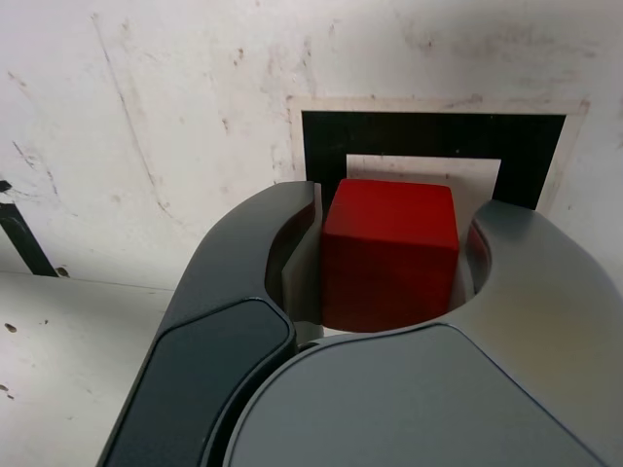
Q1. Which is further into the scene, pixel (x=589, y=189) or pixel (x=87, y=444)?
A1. That's pixel (x=87, y=444).

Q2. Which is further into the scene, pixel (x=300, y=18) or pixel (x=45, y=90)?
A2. That's pixel (x=45, y=90).

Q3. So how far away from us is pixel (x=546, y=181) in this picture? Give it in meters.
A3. 0.151 metres, roughly.

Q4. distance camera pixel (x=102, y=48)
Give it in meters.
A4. Looks like 0.152 metres.

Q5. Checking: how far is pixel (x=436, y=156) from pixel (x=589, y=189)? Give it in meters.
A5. Roughly 0.061 metres.

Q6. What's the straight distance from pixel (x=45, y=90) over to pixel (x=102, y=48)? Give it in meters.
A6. Roughly 0.040 metres.

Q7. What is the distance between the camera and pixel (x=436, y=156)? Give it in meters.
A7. It's 0.153 metres away.

